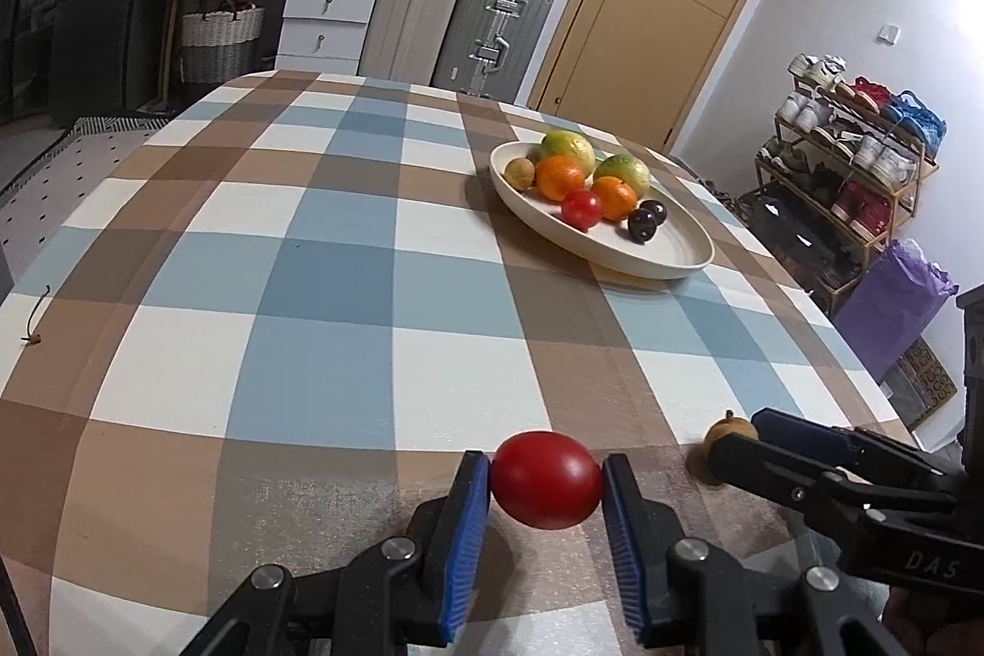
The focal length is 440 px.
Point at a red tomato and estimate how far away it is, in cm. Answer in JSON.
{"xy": [547, 489], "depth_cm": 11.4}
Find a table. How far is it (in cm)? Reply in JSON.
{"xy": [307, 303], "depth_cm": 18.6}
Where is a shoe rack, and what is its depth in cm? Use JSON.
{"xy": [845, 181], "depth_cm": 129.1}
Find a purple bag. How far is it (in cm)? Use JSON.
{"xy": [896, 303], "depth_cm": 107.5}
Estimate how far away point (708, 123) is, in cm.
230.0
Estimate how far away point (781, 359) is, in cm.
31.6
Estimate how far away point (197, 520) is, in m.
0.10
